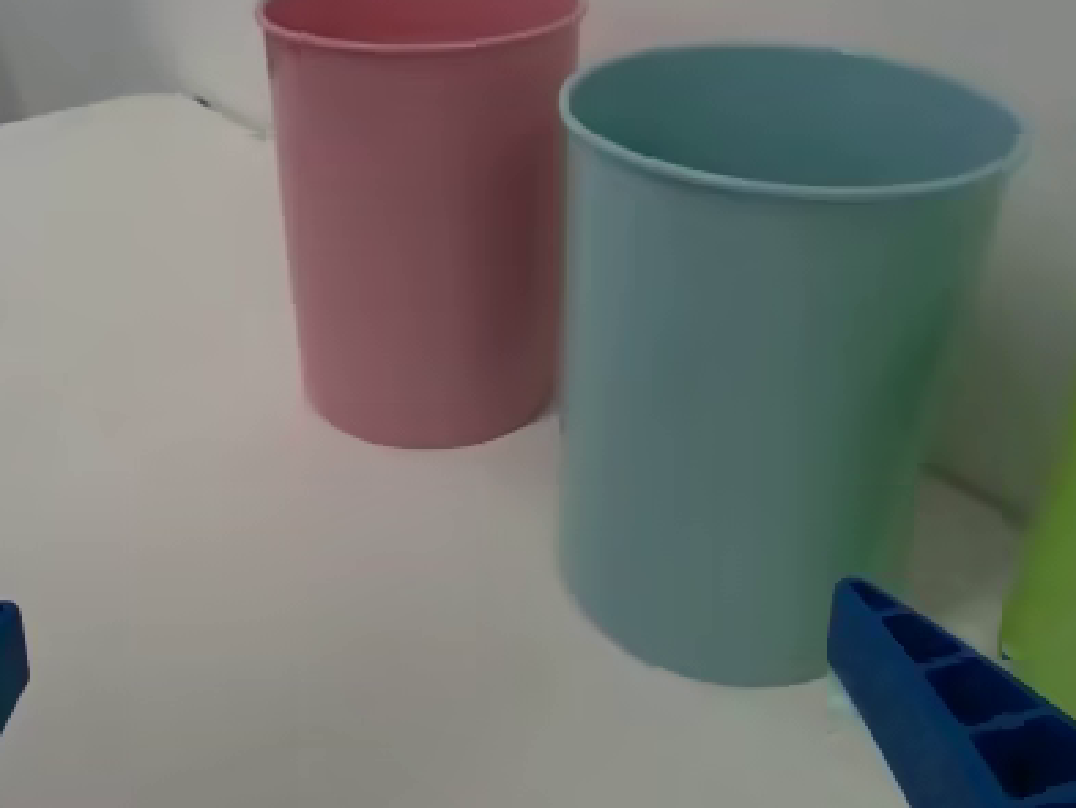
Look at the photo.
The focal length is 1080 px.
Q: The light blue bin located at (762, 305) length?
A. 78 mm
B. 143 mm
C. 264 mm
A: C
Q: Any idea how wide the light blue bin located at (762, 305) is?
A. 137 mm
B. 274 mm
A: A
Q: Is the pink bin located at (417, 154) or the light blue bin located at (762, 305) the nearer one?
A. the light blue bin
B. the pink bin
A: A
